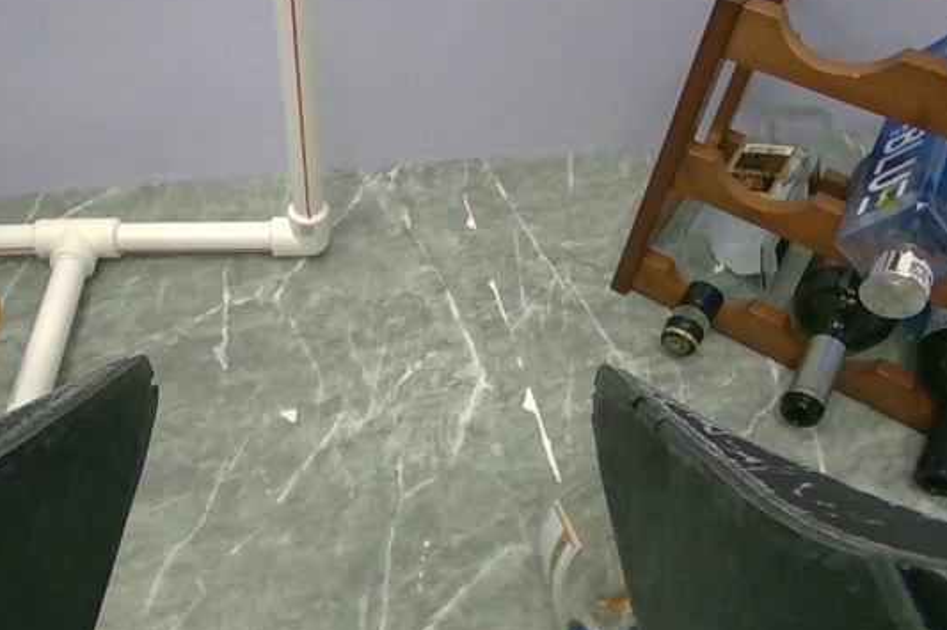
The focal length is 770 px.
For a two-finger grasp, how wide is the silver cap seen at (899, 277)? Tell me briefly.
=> It measures about 0.034m.
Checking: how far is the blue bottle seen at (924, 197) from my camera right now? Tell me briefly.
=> Maybe 0.440m.
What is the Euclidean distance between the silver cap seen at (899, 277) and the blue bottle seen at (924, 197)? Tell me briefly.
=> Around 0.055m.
